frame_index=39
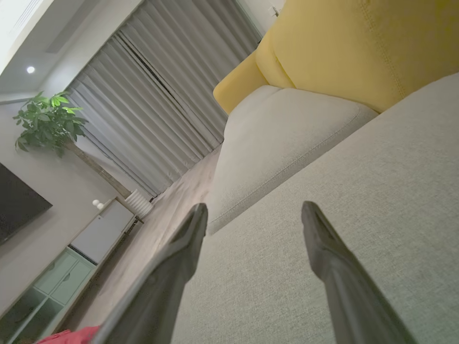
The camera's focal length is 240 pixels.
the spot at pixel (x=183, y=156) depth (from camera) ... 386 cm.
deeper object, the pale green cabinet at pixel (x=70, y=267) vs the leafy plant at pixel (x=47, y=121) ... The leafy plant.
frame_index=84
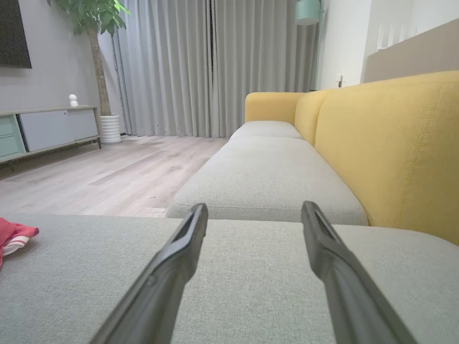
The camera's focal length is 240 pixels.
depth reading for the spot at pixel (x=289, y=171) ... 80 cm.
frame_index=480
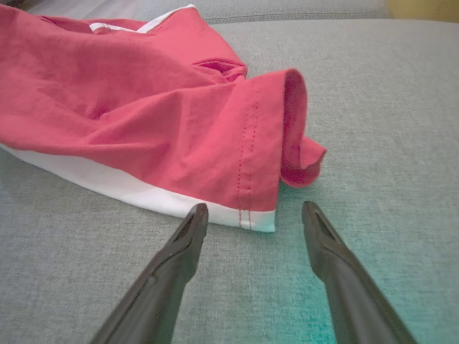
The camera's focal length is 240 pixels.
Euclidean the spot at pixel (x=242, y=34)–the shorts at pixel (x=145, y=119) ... 22 cm.
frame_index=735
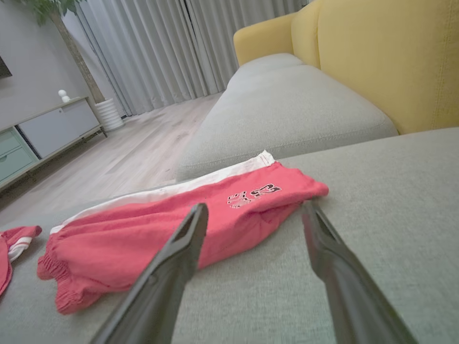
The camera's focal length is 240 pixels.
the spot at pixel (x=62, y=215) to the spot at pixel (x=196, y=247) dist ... 46 cm.
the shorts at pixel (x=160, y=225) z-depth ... 24 cm.
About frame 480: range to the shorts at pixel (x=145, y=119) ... 14 cm.
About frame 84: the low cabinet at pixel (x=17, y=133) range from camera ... 201 cm.
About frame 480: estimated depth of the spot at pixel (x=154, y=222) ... 14 cm.
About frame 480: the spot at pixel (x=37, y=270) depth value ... 14 cm.
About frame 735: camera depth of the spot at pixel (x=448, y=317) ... 13 cm.
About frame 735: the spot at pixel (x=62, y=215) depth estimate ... 45 cm.
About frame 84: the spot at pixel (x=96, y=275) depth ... 31 cm.
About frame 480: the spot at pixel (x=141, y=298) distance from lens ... 7 cm.
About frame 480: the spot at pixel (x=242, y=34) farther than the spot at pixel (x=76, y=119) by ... 13 cm.
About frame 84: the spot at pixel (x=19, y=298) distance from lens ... 28 cm.
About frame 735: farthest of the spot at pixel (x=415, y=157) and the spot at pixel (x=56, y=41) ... The spot at pixel (x=56, y=41).
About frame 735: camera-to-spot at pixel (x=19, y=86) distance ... 242 cm.
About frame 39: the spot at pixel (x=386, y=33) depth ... 44 cm.
